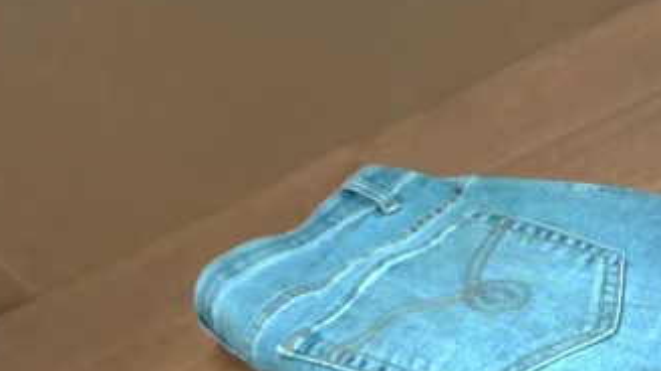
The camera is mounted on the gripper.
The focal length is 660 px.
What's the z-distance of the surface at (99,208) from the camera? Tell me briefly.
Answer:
The camera is separated from the surface at (99,208) by 65.2 cm.
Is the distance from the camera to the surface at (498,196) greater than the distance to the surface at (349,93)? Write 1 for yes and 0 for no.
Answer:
0
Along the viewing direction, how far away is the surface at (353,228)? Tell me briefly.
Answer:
The range from the camera to the surface at (353,228) is 41.9 cm.
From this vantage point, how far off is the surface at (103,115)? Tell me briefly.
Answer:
In camera coordinates, the surface at (103,115) has a depth of 60.1 cm.
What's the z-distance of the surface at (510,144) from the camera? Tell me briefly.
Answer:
The surface at (510,144) appears at a camera distance of 47.5 cm.
